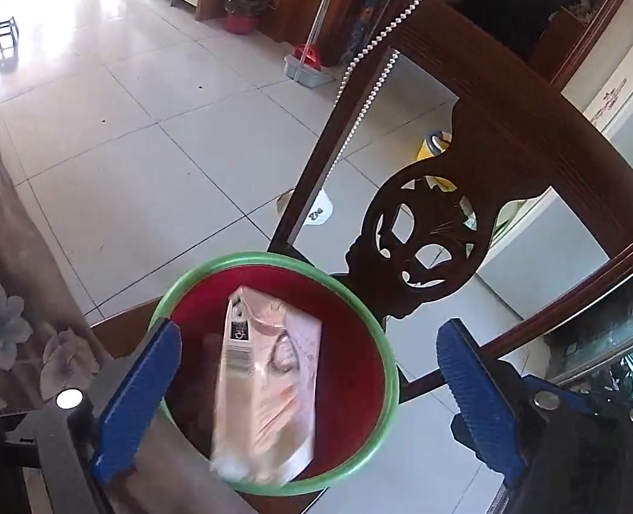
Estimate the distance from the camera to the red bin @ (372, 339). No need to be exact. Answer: Approx. 15 inches
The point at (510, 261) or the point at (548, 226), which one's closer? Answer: The point at (548, 226)
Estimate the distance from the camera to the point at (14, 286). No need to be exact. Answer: Approx. 8 inches
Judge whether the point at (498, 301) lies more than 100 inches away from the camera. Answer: No
